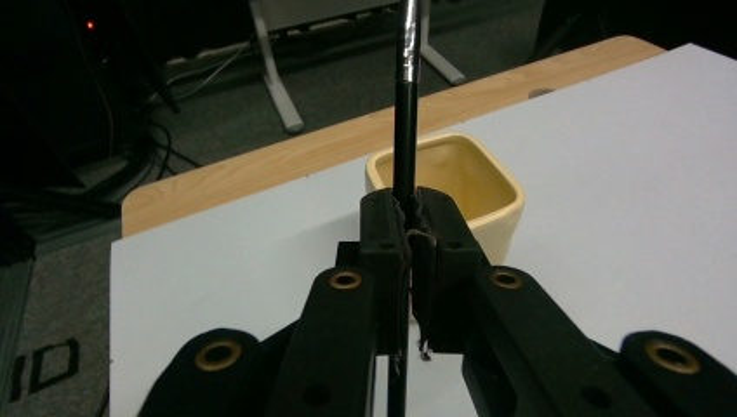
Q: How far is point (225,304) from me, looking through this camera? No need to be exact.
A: 31 cm, roughly.
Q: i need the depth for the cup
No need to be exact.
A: 28 cm.
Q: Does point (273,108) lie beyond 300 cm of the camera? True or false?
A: false
